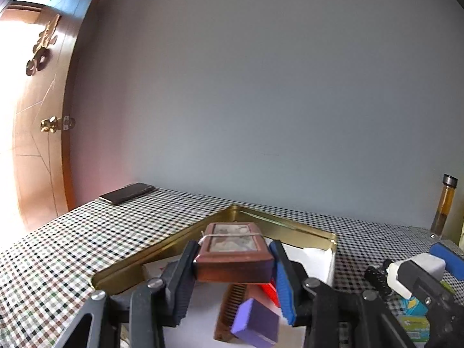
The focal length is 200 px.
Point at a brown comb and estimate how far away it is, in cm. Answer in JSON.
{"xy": [228, 310], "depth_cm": 16.8}
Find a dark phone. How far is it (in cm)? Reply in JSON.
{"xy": [127, 193], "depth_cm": 46.2}
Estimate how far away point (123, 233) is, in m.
0.301
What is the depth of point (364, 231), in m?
0.412
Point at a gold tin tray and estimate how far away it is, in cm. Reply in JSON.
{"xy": [162, 249], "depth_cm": 22.1}
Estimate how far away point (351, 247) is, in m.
0.339
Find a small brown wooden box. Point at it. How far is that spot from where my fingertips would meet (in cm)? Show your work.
Where the fingertips would meet: pixel (233, 246), depth ~ 13.1 cm
Small brown wooden box: pixel (235, 256), depth ~ 9.8 cm
Ahead = object depth - fingertip depth = 9.8 - 13.1 = -3.3 cm
Right of the fingertips ~ 0.1 cm
Down from the fingertips ~ -0.3 cm
Distance = sqrt(ahead**2 + right**2 + down**2) = sqrt((-3.3)**2 + 0.1**2 + (-0.3)**2) = 3.3 cm
